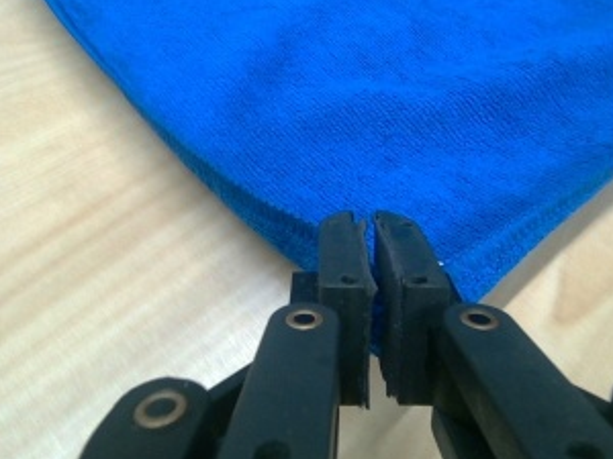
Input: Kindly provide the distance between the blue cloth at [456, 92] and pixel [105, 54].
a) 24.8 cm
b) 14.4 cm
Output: b
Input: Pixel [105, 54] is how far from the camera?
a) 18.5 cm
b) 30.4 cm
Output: a
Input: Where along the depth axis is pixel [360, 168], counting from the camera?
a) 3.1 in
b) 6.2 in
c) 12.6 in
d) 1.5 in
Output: b
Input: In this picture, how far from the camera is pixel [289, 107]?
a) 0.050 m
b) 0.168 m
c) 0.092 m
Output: b
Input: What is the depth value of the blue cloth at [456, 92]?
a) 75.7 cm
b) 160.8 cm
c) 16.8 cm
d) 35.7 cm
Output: c
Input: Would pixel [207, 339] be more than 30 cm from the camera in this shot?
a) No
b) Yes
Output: a
